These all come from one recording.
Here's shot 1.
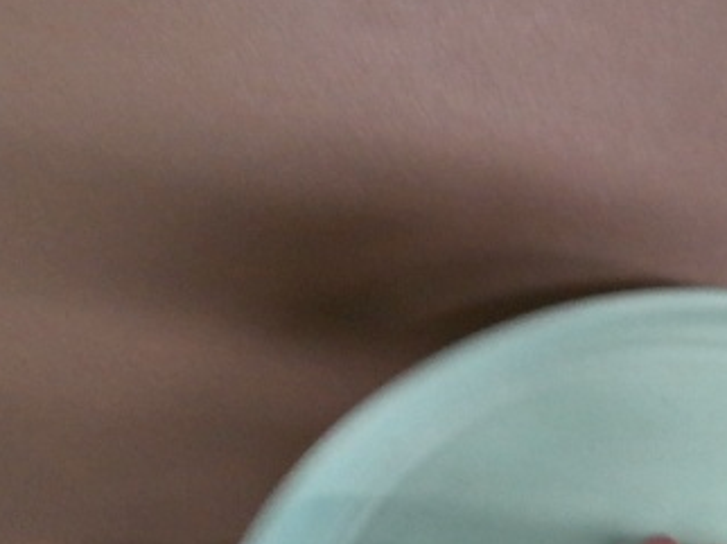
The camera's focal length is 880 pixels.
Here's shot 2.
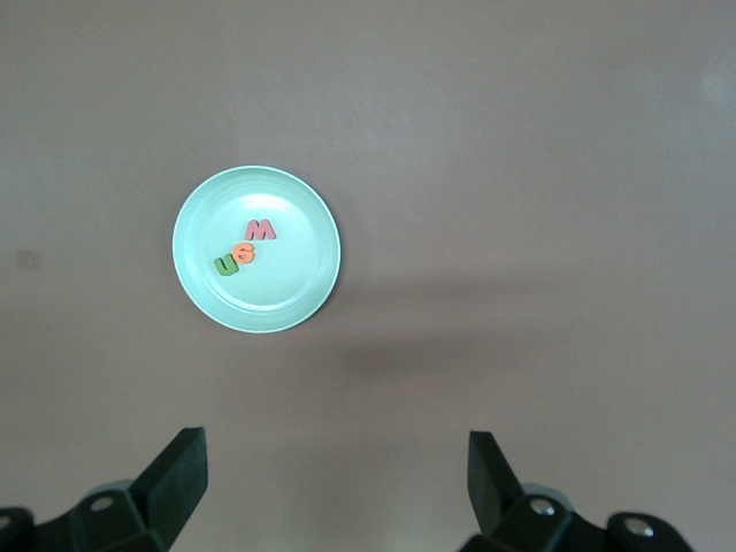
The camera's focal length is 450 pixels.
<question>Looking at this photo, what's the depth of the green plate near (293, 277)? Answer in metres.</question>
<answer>0.547</answer>
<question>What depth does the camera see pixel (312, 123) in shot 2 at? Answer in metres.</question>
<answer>0.520</answer>
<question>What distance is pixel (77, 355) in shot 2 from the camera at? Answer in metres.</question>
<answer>0.576</answer>
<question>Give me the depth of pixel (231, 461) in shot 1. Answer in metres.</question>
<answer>0.199</answer>
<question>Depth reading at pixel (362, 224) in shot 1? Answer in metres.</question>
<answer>0.188</answer>
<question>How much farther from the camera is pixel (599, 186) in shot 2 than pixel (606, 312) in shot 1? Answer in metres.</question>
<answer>0.367</answer>
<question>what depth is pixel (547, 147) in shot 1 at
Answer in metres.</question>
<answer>0.182</answer>
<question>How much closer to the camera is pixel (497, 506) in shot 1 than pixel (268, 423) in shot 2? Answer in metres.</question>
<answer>0.395</answer>
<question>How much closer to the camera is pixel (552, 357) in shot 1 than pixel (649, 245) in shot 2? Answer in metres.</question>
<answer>0.357</answer>
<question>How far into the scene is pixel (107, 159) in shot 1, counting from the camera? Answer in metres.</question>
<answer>0.191</answer>
